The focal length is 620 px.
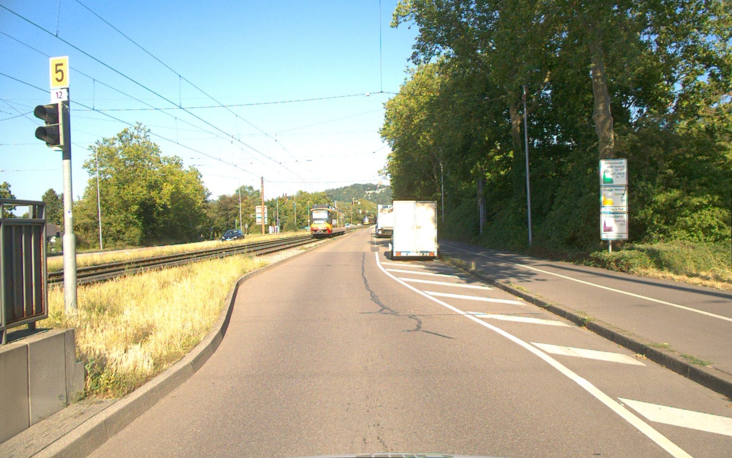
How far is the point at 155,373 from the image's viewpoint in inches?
228

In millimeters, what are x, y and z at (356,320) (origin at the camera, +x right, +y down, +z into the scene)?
(-255, 1483, 10091)

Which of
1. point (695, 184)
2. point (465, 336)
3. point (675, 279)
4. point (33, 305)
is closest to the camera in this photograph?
point (33, 305)

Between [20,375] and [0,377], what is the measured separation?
21 cm

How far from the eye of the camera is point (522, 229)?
29701 mm

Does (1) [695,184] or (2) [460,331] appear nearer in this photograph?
(2) [460,331]

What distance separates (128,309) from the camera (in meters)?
8.43

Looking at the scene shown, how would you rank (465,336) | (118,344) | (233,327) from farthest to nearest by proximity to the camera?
(233,327), (465,336), (118,344)

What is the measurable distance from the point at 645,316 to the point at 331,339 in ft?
15.3

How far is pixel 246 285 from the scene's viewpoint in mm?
16108

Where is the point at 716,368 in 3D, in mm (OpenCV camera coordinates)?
(3398, 1344, 6064)

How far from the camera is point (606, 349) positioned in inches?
298

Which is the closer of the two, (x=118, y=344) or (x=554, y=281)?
(x=118, y=344)

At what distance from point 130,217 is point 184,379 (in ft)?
231

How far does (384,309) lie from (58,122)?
6099mm

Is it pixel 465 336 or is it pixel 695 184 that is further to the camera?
pixel 695 184

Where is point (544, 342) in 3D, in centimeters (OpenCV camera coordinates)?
(228, 147, 810)

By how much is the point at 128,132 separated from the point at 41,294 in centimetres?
7372

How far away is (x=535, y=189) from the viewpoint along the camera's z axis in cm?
3220

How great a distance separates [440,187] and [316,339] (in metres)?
59.5

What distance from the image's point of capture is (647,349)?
24.3 ft

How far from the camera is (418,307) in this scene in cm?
1157

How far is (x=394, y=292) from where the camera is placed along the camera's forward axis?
14257mm
